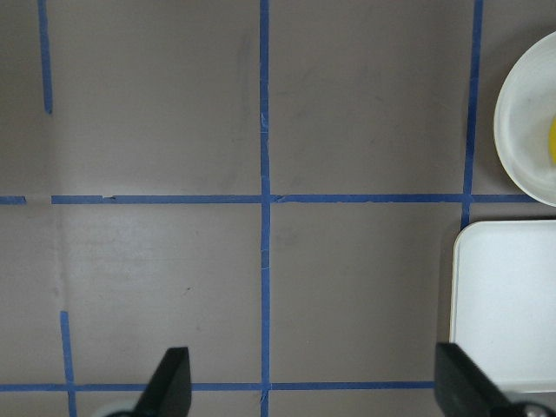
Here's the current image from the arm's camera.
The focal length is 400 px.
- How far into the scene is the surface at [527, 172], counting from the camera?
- 0.468m.
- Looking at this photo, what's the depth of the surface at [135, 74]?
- 0.451m.
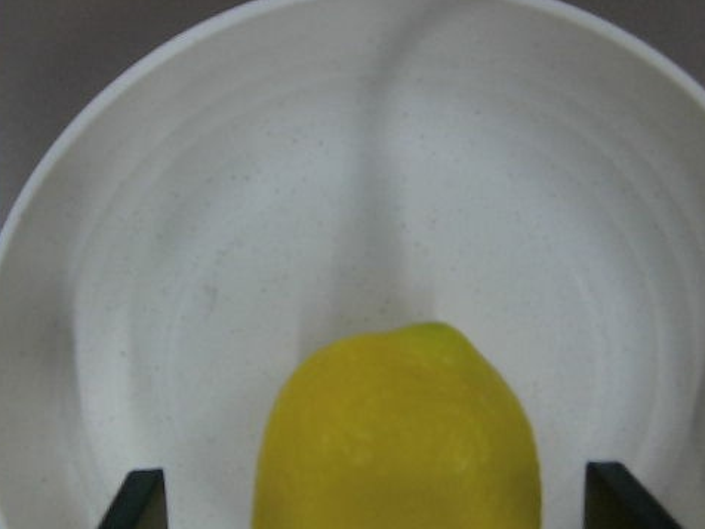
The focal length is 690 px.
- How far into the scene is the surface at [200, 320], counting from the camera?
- 0.180m.
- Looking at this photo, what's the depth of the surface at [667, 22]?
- 0.170m.
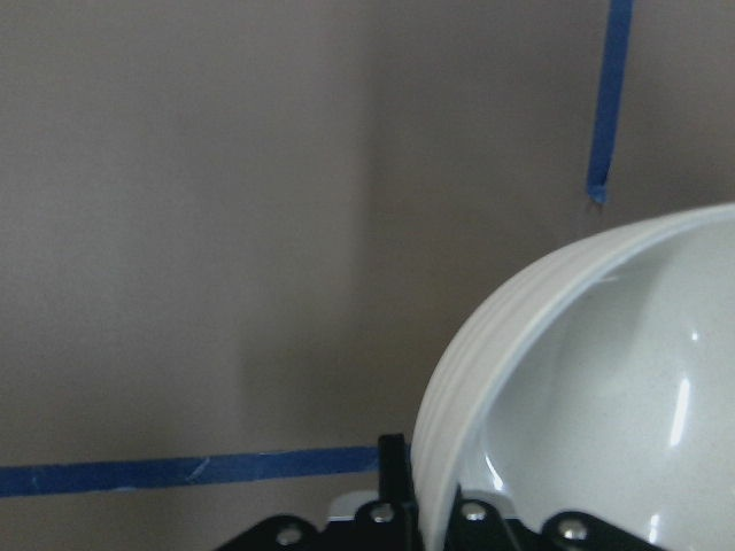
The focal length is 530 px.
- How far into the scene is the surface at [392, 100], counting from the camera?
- 0.174m.
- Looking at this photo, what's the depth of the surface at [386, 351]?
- 0.187m.
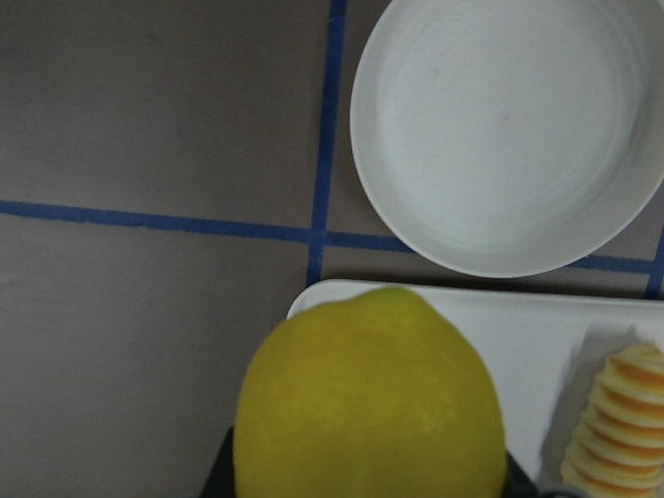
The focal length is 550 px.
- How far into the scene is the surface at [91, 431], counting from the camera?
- 0.401m.
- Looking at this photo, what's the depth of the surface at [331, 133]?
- 0.348m.
